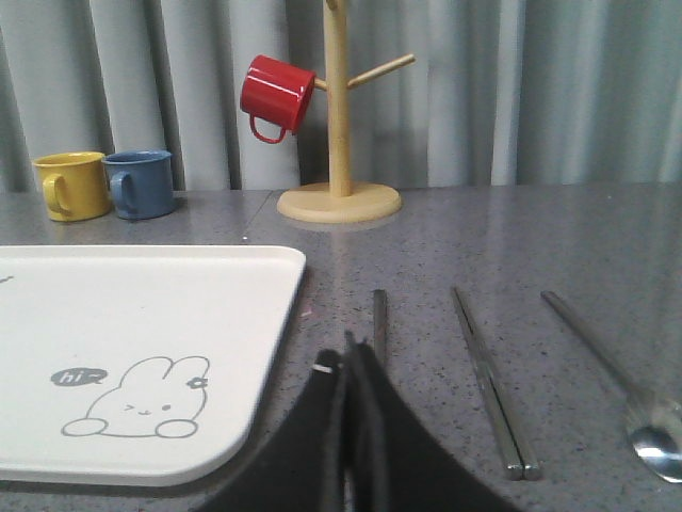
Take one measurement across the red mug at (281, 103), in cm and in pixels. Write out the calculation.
True span ≈ 7.2 cm
Opposite edges: (242, 90), (305, 112)
Span in the image = √((305 - 242)² + (112 - 90)²) = 67 px
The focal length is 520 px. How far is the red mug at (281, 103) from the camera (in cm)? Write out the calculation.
Distance = focal length · true span / span in the image = 520 · 7.2 / 67 = 55.9 cm
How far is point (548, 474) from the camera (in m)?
0.228
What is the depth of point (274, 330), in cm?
34.7
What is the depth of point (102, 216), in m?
0.621
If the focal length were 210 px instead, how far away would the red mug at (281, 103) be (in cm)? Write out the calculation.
Distance = focal length · true span / span in the image = 210 · 7.2 / 67 = 22.6 cm
